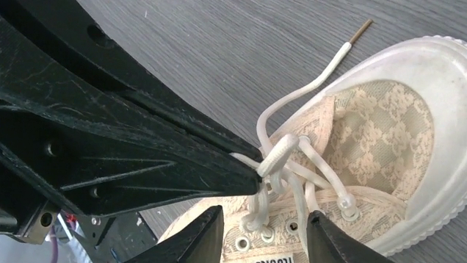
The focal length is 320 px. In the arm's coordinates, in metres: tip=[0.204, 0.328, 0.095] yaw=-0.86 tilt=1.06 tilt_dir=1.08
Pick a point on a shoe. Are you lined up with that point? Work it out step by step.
Shoe: at (393, 141)
Going straight down, the gripper lands at: (292, 215)
Error right in the picture ≈ 0.052 m
Error up in the picture ≈ 0.037 m
Picture right, in the arm's axes = (cos(yaw), sin(yaw)) = (cos(-0.86), sin(-0.86)) = (0.652, -0.758)
Picture up, in the arm's axes = (-sin(yaw), cos(yaw)) = (0.758, 0.652)
Move = error right · picture right + error up · picture up = 0.052 · (0.652, -0.758) + 0.037 · (0.758, 0.652) = (0.062, -0.015) m
Goal = tip + move = (0.204, 0.328) + (0.062, -0.015) = (0.266, 0.313) m
Distance to move = √(0.062² + (-0.015)²) = 0.064 m
Lined up (within 0.02 m)? 0.064 ≥ 0.02, so no
